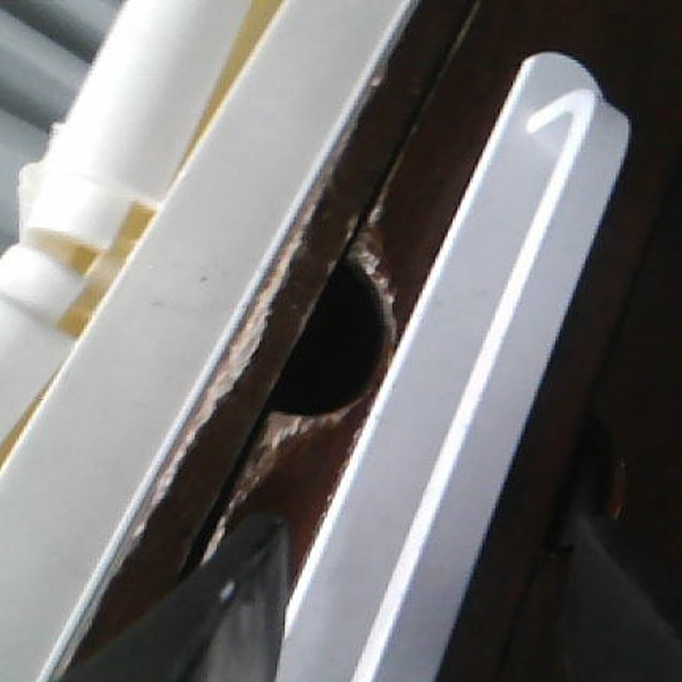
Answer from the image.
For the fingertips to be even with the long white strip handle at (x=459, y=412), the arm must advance 4 cm.
